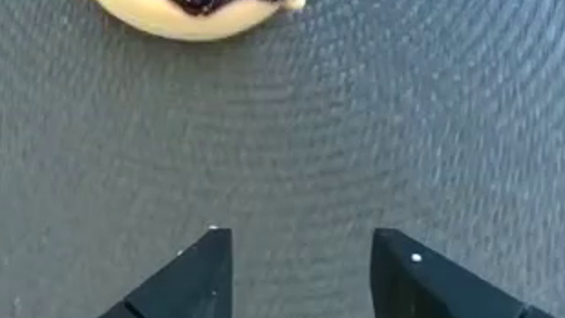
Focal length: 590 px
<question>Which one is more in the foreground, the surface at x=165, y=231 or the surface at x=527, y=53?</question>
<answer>the surface at x=165, y=231</answer>
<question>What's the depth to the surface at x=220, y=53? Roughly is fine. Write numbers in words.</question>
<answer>twenty-one centimetres</answer>
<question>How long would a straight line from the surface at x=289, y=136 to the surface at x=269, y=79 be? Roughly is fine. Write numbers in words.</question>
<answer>two centimetres</answer>
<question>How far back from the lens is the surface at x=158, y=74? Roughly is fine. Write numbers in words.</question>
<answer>twenty centimetres</answer>
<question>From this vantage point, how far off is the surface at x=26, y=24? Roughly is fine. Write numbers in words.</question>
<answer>twenty centimetres</answer>
